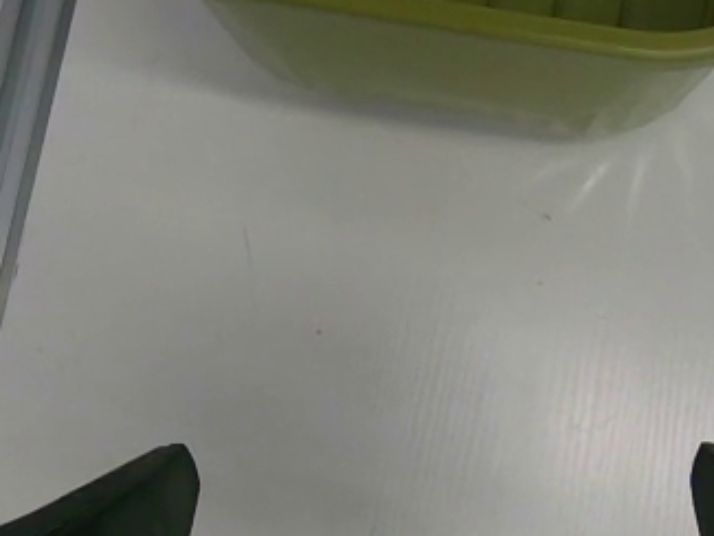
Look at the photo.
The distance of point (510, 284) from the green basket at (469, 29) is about 18.0 cm.
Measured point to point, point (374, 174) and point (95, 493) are 33.4 cm apart.
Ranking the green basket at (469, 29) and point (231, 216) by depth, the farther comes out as point (231, 216).
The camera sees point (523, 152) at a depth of 43.4 cm.
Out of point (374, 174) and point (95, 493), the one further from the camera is point (374, 174).
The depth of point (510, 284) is 42.6 cm.
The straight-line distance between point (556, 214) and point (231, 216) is 16.3 cm.
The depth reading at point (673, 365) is 41.0 cm.
